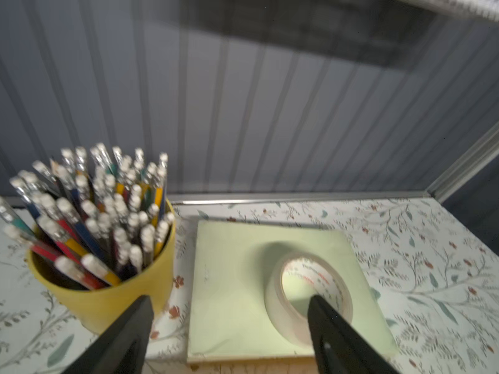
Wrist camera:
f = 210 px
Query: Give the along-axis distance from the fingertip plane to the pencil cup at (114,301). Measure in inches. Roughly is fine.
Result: 2 in
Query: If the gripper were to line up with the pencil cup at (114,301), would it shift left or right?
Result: left
